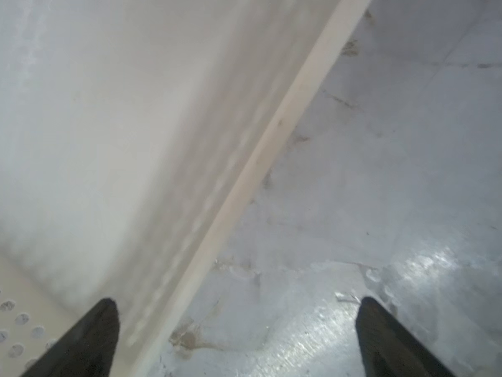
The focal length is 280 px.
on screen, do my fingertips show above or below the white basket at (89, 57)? below
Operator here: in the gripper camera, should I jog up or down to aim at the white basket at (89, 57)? up
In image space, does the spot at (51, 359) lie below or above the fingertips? below
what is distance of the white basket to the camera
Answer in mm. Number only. 185
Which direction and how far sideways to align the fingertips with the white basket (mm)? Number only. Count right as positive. -99
